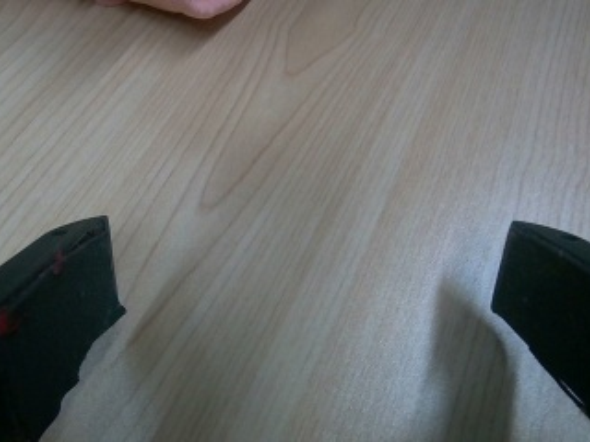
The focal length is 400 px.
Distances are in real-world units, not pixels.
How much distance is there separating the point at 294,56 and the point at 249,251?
0.078m

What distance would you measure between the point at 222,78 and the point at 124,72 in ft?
0.121

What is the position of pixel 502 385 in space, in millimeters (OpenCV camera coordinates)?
(48, 39, 97)

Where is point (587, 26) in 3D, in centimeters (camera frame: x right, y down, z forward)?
(10.6, -7.1, 15.2)

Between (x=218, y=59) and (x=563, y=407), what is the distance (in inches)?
5.69

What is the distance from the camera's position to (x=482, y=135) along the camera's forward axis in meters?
0.130

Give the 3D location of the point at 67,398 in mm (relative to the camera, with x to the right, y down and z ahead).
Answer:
(-56, 43, 93)

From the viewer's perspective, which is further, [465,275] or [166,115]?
[166,115]

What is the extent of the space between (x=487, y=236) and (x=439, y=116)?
0.141 feet

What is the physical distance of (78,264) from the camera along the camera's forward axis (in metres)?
0.073

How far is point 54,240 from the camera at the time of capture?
7.3 centimetres

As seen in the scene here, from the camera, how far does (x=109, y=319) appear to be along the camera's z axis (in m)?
0.092

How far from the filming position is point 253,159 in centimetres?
12.5

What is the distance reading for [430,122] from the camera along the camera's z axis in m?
0.132

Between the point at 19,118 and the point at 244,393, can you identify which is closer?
the point at 244,393

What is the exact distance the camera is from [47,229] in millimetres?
114

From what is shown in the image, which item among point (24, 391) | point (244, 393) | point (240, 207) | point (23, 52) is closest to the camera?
point (24, 391)

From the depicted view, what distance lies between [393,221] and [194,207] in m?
0.058

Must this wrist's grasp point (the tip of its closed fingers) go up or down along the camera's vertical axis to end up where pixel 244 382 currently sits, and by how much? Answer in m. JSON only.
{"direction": "down", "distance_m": 0.031}

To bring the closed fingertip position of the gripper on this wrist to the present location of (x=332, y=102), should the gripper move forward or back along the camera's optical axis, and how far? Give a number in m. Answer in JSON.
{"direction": "forward", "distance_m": 0.022}

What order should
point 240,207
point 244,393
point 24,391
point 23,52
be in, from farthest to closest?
point 23,52
point 240,207
point 244,393
point 24,391

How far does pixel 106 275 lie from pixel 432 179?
93 mm

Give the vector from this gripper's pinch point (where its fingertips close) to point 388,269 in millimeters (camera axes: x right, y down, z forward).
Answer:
(23, 6, -5)

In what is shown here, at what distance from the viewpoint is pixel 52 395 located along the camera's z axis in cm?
6.6

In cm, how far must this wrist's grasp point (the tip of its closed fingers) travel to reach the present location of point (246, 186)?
2.5

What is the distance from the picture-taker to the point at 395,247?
0.368 feet

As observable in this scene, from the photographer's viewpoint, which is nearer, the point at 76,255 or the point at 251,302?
the point at 76,255
